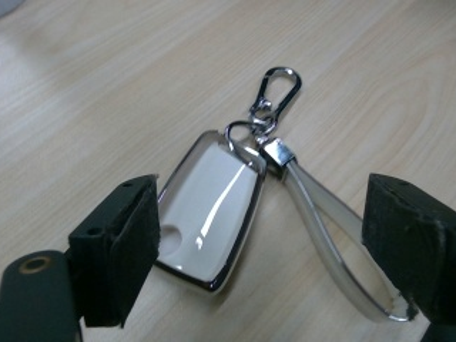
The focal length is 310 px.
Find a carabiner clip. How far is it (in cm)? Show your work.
Pixel: (261, 106)
Edges: (258, 94), (283, 107)
Size in the image = √((283 − 258)² + (107 − 94)²) = 28 px
True size ≈ 1.6 cm
Depth = focal length × true size ÷ size in the image = 310 × 1.6 ÷ 28 = 17.7 cm
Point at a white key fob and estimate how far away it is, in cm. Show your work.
Pixel: (211, 190)
Edges: (174, 275), (236, 151)
Size in the image = √((236 − 174)² + (275 − 151)²) = 139 px
True size ≈ 6.0 cm
Depth = focal length × true size ÷ size in the image = 310 × 6.0 ÷ 139 = 13.4 cm
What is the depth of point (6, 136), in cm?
15.9
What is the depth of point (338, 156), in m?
0.156
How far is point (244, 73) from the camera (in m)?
0.181
